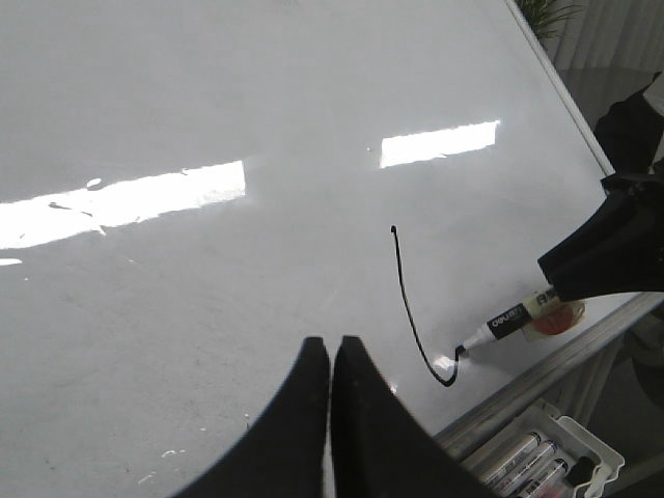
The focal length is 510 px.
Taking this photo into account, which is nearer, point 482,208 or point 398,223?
point 398,223

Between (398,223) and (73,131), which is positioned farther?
(398,223)

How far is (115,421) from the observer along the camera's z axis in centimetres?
23.9

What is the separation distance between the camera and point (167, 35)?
0.338 meters

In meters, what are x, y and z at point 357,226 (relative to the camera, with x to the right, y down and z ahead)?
(0.018, -0.001, 0.361)

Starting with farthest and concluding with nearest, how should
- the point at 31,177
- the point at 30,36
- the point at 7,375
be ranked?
the point at 30,36
the point at 31,177
the point at 7,375

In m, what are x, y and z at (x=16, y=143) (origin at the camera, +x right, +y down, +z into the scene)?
(-0.162, -0.043, 0.264)

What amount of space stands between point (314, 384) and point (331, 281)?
0.242 metres

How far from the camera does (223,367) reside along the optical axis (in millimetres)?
275

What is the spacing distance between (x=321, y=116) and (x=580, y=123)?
0.369 meters

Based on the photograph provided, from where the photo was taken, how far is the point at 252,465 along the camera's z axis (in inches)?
2.59

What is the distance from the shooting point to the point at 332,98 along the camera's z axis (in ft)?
1.305

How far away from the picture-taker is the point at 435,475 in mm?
65

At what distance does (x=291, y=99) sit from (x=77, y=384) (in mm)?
232

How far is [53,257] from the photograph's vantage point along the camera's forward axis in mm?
253

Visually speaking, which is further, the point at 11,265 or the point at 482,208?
the point at 482,208

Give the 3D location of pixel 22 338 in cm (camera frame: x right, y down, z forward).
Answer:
(-14.0, 5.0, 23.3)

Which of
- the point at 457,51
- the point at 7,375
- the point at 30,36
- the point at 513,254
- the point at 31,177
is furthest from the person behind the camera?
the point at 457,51

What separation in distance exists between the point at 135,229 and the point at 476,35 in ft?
1.420

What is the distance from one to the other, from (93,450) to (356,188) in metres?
0.230

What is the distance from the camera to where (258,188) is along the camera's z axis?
330 mm

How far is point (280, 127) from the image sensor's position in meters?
0.359

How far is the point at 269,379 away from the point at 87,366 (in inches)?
3.64
